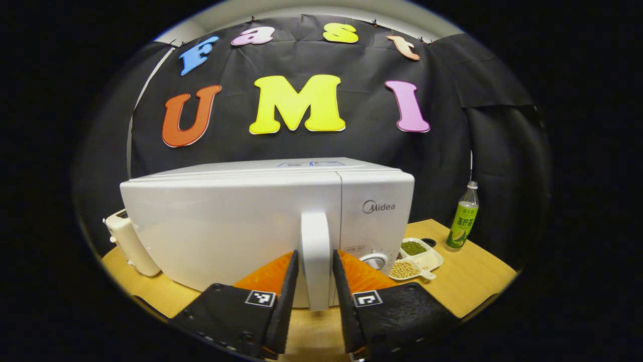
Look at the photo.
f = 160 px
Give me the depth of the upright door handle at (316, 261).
About 4.1 inches
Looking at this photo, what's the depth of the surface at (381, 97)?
About 20.6 inches
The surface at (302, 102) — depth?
About 19.7 inches
